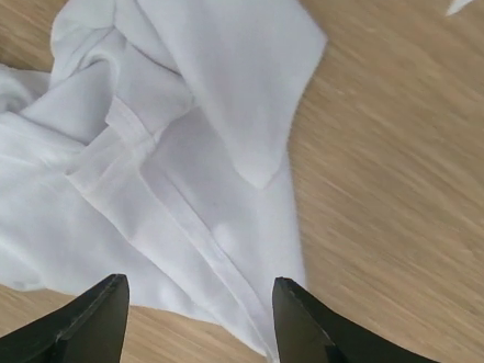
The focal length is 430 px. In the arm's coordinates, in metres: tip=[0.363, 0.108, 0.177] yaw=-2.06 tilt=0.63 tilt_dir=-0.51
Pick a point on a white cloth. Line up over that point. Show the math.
White cloth: pixel (134, 161)
Spot straight below the gripper: (199, 209)
Offset right in the image ~ -0.034 m
Offset up in the image ~ 0.035 m
Image right, in the arm's axes = (cos(yaw), sin(yaw)) = (cos(-2.06), sin(-2.06)) = (-0.470, -0.883)
Image up, in the arm's axes = (-sin(yaw), cos(yaw)) = (0.883, -0.470)
Move = offset right * image right + offset up * image up = -0.034 * (-0.470, -0.883) + 0.035 * (0.883, -0.470) = (0.047, 0.014) m
New position = tip + move = (0.363, 0.108) + (0.047, 0.014) = (0.410, 0.122) m
Length of the move = sqrt(0.047**2 + 0.014**2) = 0.049 m
Lined up before the move (within 0.02 m)? 0.049 >= 0.02, so no
